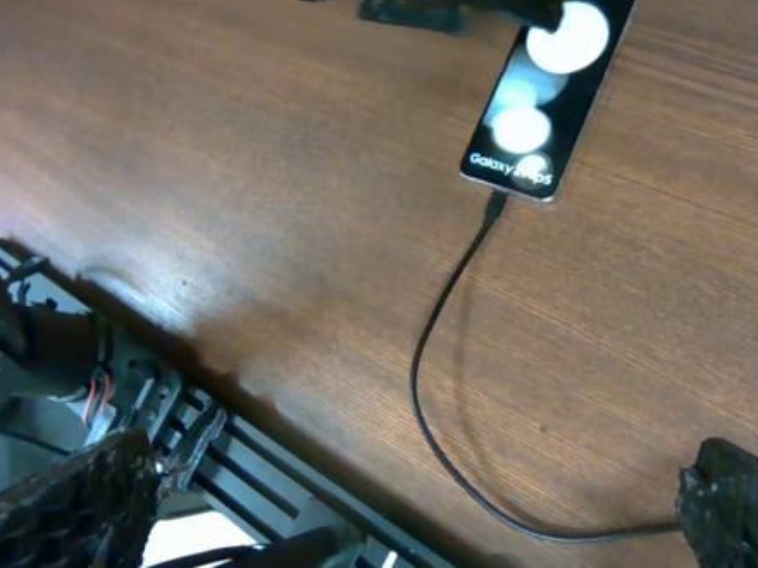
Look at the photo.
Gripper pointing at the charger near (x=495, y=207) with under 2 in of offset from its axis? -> No
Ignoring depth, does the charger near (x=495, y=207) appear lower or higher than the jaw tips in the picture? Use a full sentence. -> In the picture, the charger near (x=495, y=207) appears higher than the jaw tips.
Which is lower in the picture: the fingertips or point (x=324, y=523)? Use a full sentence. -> Point (x=324, y=523) is lower in the picture.
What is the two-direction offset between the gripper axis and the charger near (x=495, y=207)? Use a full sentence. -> The sideways and vertical offset from the gripper's axis to the charger near (x=495, y=207) is 4.4 cm right and 5.7 cm down.
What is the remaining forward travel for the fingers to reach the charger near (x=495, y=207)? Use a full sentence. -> The gripper's remaining advance to be level with the charger near (x=495, y=207) is 29.0 cm.
